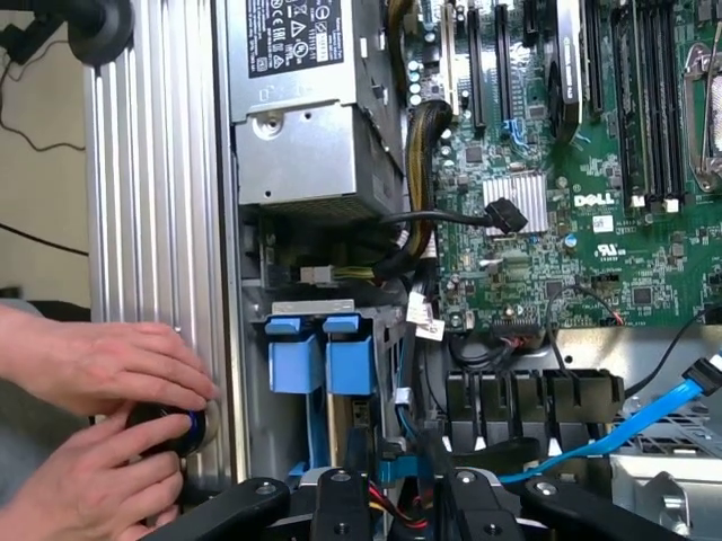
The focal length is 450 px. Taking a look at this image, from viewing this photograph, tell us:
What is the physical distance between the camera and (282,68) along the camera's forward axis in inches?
8.73

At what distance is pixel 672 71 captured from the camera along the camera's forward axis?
1.004ft

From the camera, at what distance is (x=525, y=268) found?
0.33 m

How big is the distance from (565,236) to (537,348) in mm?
90

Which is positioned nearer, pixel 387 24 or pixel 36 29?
pixel 387 24

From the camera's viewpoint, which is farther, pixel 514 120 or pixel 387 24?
pixel 514 120

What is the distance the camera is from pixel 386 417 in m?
0.24

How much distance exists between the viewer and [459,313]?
345 mm

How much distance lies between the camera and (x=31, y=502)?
0.32m

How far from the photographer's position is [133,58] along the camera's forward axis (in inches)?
17.63

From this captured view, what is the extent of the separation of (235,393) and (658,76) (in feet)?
1.14

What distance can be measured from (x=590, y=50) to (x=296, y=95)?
23.0 cm

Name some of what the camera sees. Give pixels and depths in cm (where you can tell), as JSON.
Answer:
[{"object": "light blue flat cable", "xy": [643, 424]}, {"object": "flat silver-grey metal disk", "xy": [203, 433], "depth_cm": 39.8}, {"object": "green motherboard", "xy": [542, 225], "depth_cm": 32.5}]

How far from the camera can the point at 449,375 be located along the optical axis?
286mm

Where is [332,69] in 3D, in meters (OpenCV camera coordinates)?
(-0.014, -0.101, 0.216)

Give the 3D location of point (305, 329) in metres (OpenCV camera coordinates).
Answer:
(-0.029, 0.029, 0.236)

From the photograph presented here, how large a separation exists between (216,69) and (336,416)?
7.49 inches
